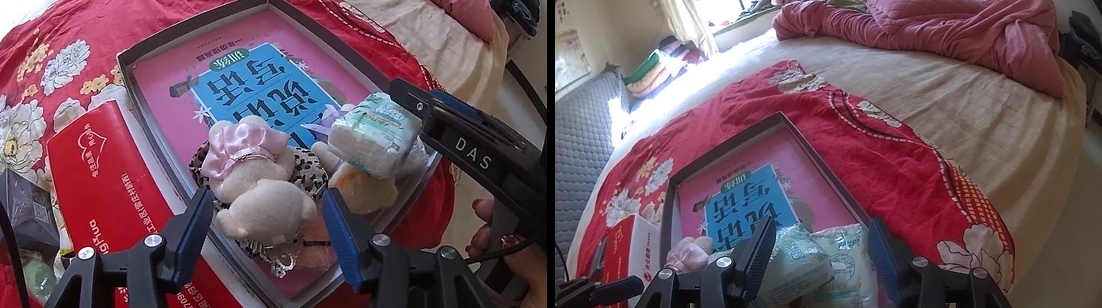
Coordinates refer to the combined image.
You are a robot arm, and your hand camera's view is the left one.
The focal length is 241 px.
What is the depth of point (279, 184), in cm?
14.0
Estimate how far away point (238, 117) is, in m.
0.231
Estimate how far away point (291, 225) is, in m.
0.129
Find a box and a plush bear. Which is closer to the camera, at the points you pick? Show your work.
Box: at (194, 22), depth: about 26.9 cm
Plush bear: at (260, 194), depth: about 13.4 cm
Depths: 13.4 < 26.9
Answer: plush bear
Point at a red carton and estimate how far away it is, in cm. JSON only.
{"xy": [116, 194], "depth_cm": 10.9}
